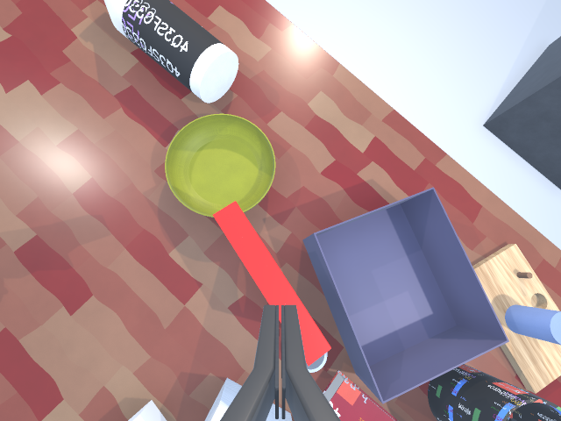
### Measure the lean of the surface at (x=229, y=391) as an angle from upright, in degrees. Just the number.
0

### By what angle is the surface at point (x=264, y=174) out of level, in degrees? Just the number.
36

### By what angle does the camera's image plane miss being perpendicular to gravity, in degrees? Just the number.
12

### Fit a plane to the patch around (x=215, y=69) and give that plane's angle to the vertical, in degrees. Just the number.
0

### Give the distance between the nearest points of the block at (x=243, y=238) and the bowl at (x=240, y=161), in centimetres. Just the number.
0.5

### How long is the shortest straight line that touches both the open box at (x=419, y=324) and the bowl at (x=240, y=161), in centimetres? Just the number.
6.4

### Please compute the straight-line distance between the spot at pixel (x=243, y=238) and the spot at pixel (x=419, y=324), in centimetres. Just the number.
24.2

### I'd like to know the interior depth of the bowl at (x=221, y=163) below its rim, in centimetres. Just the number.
2.4

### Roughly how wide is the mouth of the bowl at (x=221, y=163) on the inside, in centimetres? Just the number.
11.8

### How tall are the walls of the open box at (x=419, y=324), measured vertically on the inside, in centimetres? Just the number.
6.8

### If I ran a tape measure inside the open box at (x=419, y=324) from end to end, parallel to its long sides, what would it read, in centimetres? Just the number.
15.3

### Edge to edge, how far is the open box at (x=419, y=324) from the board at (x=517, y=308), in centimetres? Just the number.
2.7

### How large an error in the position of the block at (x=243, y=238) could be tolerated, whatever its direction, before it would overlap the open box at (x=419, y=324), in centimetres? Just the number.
2.9

